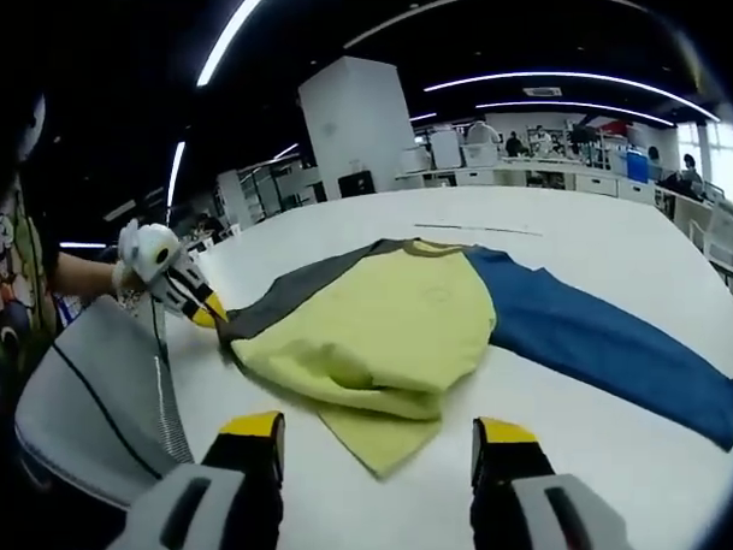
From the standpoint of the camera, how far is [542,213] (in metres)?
0.50

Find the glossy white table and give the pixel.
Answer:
[603,456]

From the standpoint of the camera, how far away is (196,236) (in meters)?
4.58

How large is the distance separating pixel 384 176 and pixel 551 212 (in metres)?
2.63

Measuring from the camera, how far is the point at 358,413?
16.3 cm

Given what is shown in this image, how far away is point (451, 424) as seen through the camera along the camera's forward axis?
0.14 m

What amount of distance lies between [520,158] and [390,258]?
4.99 meters

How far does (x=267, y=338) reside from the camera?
0.871 feet

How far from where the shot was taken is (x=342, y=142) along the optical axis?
2869 mm

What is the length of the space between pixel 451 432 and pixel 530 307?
15.5 cm

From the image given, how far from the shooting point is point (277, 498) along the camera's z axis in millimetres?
56

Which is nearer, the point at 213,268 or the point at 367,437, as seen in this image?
the point at 367,437

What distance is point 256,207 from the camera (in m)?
5.90

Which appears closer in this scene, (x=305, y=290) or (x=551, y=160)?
(x=305, y=290)

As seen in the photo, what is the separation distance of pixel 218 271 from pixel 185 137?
13.653 ft

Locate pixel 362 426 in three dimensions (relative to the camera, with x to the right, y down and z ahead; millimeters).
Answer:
(-3, 104, 152)

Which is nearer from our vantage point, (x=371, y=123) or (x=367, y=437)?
(x=367, y=437)

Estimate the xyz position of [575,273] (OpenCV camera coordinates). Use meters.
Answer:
(0.272, -0.009, 0.249)
